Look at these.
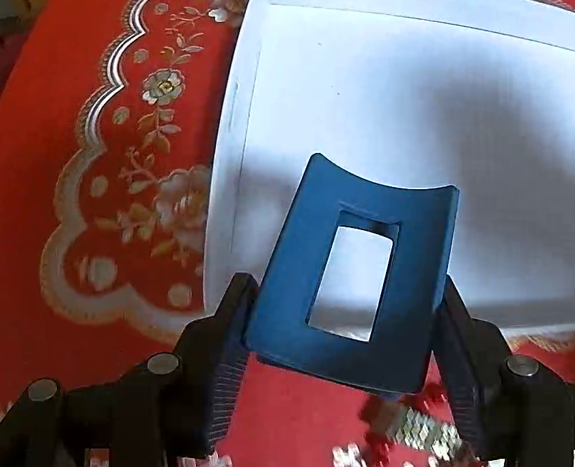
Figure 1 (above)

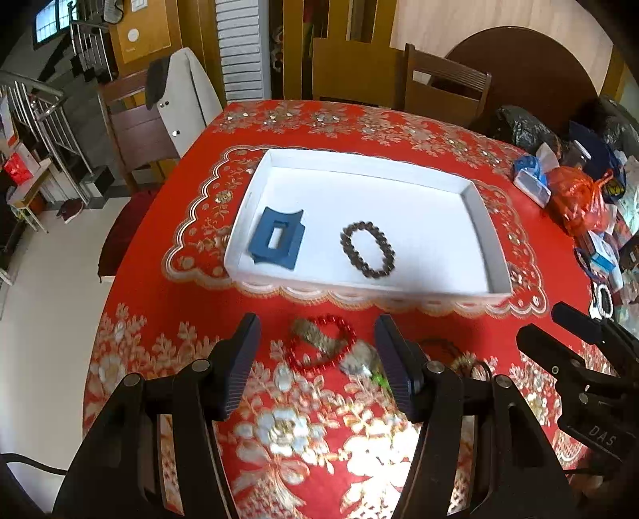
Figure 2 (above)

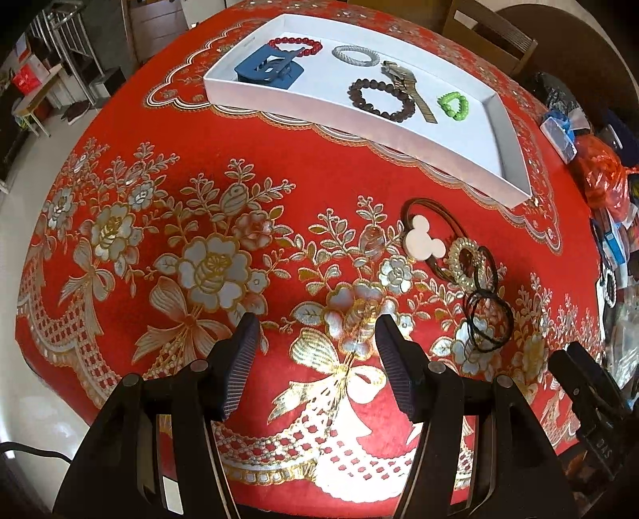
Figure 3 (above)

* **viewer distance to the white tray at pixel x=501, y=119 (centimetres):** 22
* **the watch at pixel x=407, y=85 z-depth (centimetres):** 22
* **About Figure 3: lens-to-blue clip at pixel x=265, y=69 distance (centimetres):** 19
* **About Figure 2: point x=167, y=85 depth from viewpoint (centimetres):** 54
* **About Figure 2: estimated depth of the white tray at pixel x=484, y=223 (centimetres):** 30
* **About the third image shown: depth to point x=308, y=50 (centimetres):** 22
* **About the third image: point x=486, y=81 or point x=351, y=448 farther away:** point x=486, y=81
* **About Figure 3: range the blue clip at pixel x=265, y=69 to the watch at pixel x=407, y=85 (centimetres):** 16
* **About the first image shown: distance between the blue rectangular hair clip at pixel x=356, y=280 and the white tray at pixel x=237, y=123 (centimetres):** 10
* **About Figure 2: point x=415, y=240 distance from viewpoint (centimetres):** 30
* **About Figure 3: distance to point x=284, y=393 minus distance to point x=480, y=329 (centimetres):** -3
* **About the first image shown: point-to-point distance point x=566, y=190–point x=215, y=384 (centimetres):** 23
